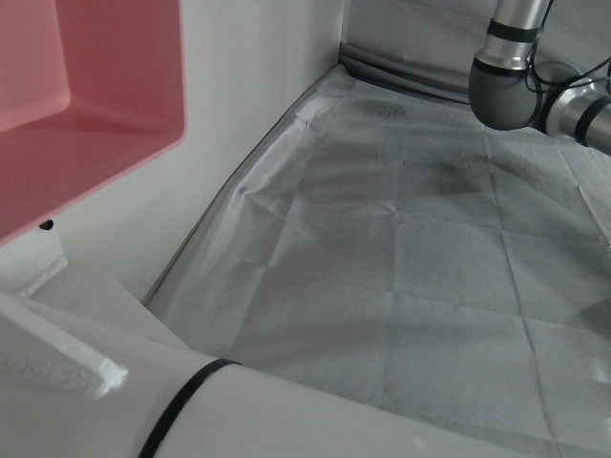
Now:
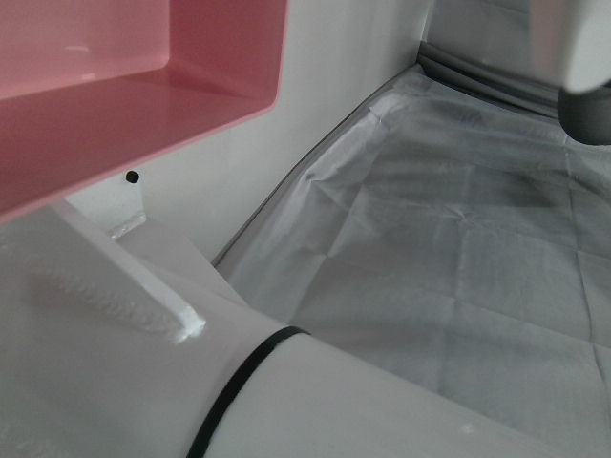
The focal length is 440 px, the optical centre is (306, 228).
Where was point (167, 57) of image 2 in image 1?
[68, 99]
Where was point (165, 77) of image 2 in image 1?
[68, 120]
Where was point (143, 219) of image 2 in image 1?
[65, 264]
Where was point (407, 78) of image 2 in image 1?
[330, 80]
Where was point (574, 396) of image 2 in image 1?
[508, 370]
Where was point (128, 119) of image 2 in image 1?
[28, 173]
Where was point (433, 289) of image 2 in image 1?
[372, 287]
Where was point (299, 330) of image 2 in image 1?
[227, 361]
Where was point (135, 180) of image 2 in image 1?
[49, 227]
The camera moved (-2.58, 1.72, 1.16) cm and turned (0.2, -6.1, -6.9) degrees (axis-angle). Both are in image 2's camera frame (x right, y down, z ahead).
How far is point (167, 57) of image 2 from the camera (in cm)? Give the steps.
Same point in image 1: (68, 99)
Lens distortion: small
With the camera's turn undone = (68, 99) rotated by (-0.2, 6.1, 6.9) degrees = (141, 83)
Shift in x = 141 − 167 = -26 px
Pixels from centre = 141 − 306 = -165 px
Depth = (focal length × move right − pixels from centre × move ahead) ÷ shift = (440 × (-2.58) − (-165) × 1.16) ÷ (-26) = (-1135.2 − (-191.4)) ÷ (-26) = -943.8 ÷ (-26) = 36.3 cm
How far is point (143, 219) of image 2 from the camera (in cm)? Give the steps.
Same point in image 1: (65, 264)
Lens distortion: small
With the camera's turn undone = (65, 264) rotated by (-0.2, 6.1, 6.9) degrees = (120, 239)
Shift in x = 120 − 143 = -23 px
Pixels from centre = 120 − 306 = -186 px
Depth = (focal length × move right − pixels from centre × move ahead) ÷ shift = (440 × (-2.58) − (-186) × 1.16) ÷ (-23) = (-1135.2 − (-215.76)) ÷ (-23) = -919.44 ÷ (-23) = 40.0 cm
